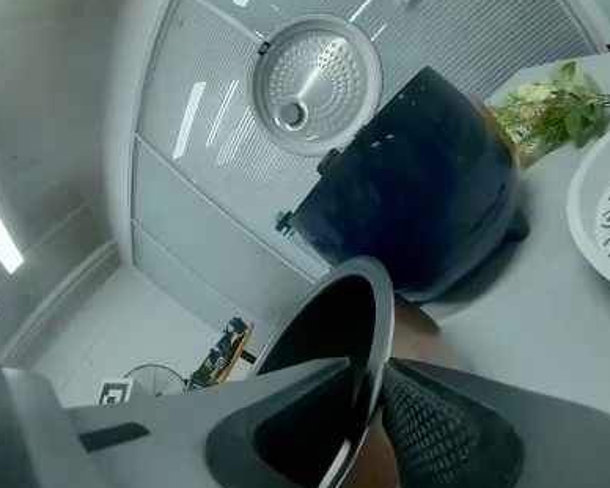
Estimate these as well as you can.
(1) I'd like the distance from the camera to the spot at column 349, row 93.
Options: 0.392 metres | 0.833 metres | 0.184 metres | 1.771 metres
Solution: 0.392 metres
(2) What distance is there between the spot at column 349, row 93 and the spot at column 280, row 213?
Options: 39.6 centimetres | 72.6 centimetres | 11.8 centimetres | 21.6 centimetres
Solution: 39.6 centimetres
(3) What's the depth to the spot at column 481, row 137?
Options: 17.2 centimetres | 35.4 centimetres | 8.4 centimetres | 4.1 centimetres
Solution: 17.2 centimetres
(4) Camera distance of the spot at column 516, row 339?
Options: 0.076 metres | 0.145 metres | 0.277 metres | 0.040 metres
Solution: 0.145 metres
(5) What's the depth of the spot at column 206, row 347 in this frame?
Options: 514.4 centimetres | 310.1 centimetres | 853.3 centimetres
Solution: 310.1 centimetres
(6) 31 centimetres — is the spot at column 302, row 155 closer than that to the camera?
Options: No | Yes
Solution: No
